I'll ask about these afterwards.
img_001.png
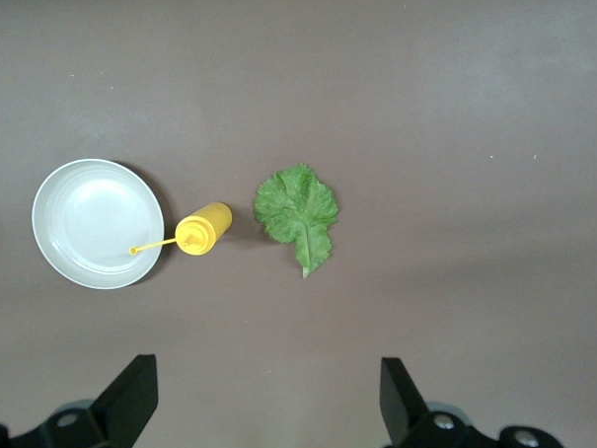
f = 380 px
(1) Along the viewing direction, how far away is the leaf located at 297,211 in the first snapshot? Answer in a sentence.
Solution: By my estimate, the leaf located at 297,211 in the first snapshot is 56.8 cm from the camera.
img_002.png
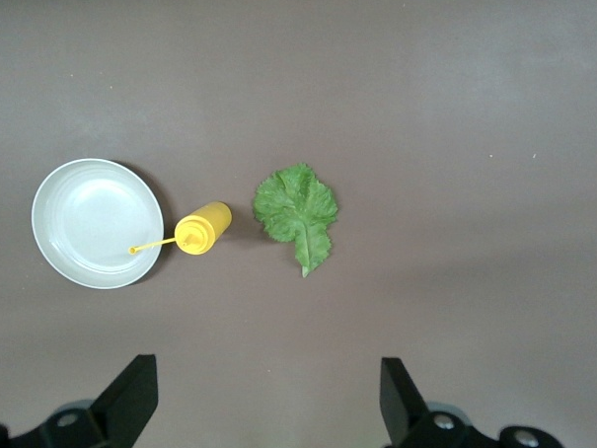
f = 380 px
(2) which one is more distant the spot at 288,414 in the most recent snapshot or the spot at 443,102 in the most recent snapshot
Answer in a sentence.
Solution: Of the spot at 288,414 in the most recent snapshot and the spot at 443,102 in the most recent snapshot, the one farther from the camera is the spot at 288,414 in the most recent snapshot.
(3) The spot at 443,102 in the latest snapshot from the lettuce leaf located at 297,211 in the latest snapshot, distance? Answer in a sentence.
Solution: The estimated distance from the lettuce leaf located at 297,211 in the latest snapshot to the spot at 443,102 in the latest snapshot is 26.5 cm.
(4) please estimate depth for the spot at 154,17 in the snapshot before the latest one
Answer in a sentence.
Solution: The z-distance from the camera to the spot at 154,17 in the snapshot before the latest one is 53.5 cm.
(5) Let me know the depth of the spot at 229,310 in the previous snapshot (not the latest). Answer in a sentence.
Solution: From where the picture was taken, the spot at 229,310 in the previous snapshot (not the latest) is about 61.4 cm away.
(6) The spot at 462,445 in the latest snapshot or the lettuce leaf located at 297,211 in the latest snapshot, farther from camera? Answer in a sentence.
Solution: Of the two, the spot at 462,445 in the latest snapshot and the lettuce leaf located at 297,211 in the latest snapshot, the farther is the lettuce leaf located at 297,211 in the latest snapshot.
